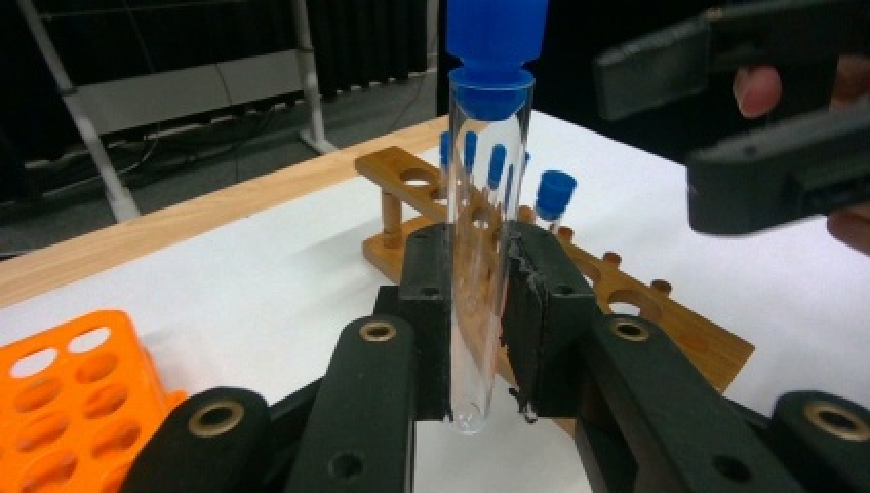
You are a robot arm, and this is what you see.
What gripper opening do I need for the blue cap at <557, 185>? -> 1.5 cm
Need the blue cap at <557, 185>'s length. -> 2.2 cm
